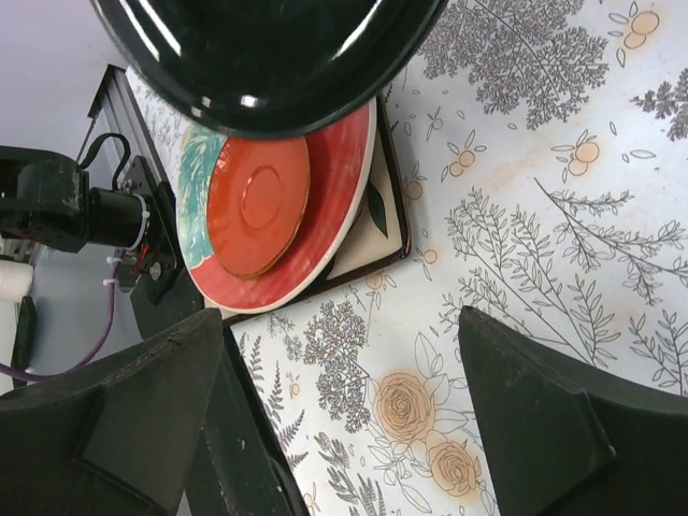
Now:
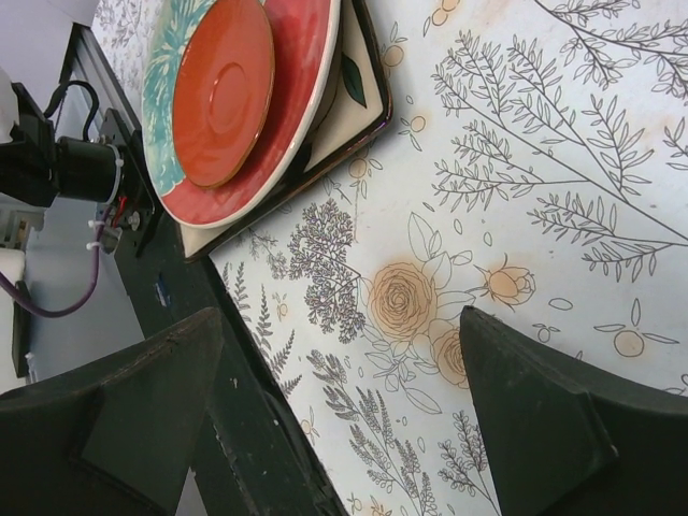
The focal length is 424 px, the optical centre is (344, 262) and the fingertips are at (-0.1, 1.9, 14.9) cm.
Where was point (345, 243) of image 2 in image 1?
[357, 344]
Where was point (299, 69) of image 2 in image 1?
[330, 189]
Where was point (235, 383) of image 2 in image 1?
[243, 444]
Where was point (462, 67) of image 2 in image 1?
[472, 218]
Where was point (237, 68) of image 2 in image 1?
[272, 172]
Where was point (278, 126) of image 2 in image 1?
[307, 235]
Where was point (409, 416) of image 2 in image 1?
[403, 510]
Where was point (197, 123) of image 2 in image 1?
[230, 209]
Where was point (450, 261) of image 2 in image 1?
[449, 383]
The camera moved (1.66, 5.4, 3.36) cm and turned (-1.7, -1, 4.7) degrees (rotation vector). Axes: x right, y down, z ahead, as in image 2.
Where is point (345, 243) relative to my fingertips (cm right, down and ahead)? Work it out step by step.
Match in image 1: (357, 344)
Lens distortion: small
Without the rotation = (357, 344) rotated by (1.7, 1, -4.7) degrees = (370, 329)
Shift in y = 329 - 243 = 86 px
Pixels from centre = 329 - 262 = 67 px
Depth = (focal length * move down - pixels from centre * move ahead) / shift = (424 * 5.4 - 67 * 3.36) / 86 = (2289.6 - 225.12) / 86 = 2064.48 / 86 = 24.0 cm
Right of the camera = (x - centre x) * depth / focal length = (345 - 344) * 24.0 / 424 = 0.1 cm
Down from the camera = (y - centre y) * depth / focal length = (243 - 262) * 24.0 / 424 = -1.1 cm
From the fingertips = (right, down, depth) - fingertips = (0.1, -1.1, 24.0) - (-0.1, 1.9, 14.9) = (0.2, -3.0, 9.1) cm
Between the fingers? no
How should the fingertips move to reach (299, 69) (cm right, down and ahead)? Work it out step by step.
Match in image 1: (330, 189)
Lens distortion: small
Without the rotation = (330, 189) rotated by (1.7, 1, -4.7) degrees = (331, 177)
Shift in y = 177 - 69 = 108 px
Pixels from centre = 177 - 262 = -85 px
Depth = (focal length * move down - pixels from centre * move ahead) / shift = (424 * 5.4 - (-85) * 3.36) / 108 = (2289.6 - (-285.6)) / 108 = 2575.2 / 108 = 23.8 cm
Right of the camera = (x - centre x) * depth / focal length = (299 - 344) * 23.8 / 424 = -2.5 cm
Down from the camera = (y - centre y) * depth / focal length = (69 - 262) * 23.8 / 424 = -10.8 cm
From the fingertips = (right, down, depth) - fingertips = (-2.5, -10.8, 23.8) - (-0.1, 1.9, 14.9) = (-2.4, -12.7, 8.9) cm
Between the fingers? no
